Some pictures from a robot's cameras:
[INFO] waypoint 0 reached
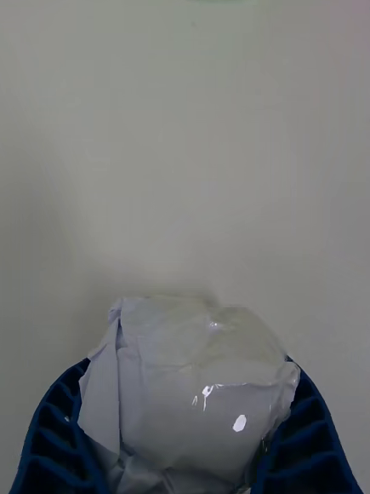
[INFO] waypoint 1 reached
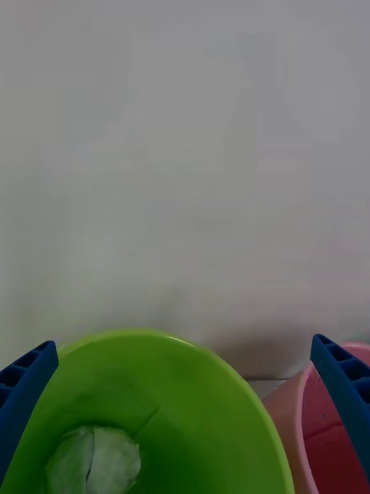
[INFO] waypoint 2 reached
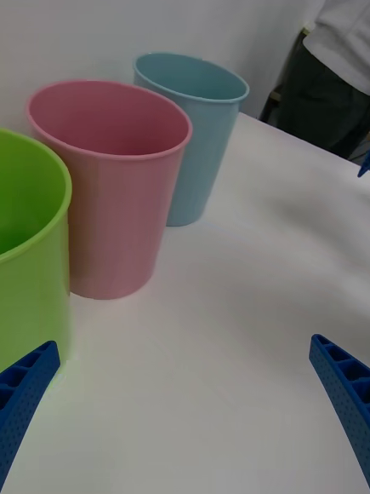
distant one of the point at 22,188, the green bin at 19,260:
point at 22,188
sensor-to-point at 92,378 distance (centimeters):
37
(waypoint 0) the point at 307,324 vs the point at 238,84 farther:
point at 238,84
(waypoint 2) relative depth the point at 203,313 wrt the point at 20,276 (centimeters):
25
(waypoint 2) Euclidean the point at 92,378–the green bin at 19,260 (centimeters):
22
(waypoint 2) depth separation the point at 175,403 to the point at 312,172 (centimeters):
44
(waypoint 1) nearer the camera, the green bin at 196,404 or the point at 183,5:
point at 183,5
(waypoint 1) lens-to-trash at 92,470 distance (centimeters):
27
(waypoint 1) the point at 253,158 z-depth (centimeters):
21
